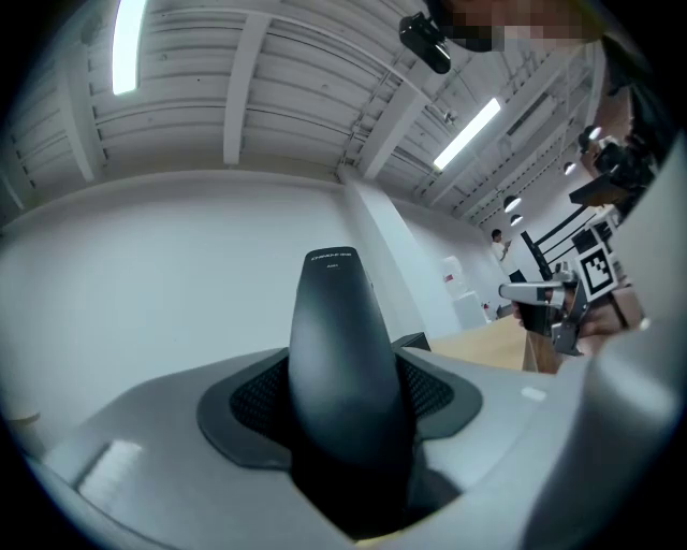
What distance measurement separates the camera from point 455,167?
229.4 centimetres

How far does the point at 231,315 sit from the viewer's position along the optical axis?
0.869m

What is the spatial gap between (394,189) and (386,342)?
2872 millimetres

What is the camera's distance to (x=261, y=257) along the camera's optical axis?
43.68 inches

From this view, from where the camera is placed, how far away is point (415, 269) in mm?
1421

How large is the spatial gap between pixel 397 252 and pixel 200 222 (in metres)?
1.659

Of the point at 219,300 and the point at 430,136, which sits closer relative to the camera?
the point at 219,300

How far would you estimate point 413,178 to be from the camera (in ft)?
8.106

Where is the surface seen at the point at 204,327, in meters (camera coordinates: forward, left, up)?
(0.763, 0.829, -0.320)

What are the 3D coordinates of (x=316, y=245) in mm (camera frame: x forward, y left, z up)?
(1380, 242, 242)

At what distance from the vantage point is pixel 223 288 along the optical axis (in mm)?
906

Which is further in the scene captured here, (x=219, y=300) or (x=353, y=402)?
(x=219, y=300)

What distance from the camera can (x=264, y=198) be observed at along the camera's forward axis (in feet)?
4.371

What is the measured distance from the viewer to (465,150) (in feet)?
6.747

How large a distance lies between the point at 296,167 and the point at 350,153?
2.366 feet

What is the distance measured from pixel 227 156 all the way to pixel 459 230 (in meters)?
4.607

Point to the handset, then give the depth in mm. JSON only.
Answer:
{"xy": [344, 365], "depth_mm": 86}

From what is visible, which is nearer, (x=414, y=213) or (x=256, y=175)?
(x=256, y=175)
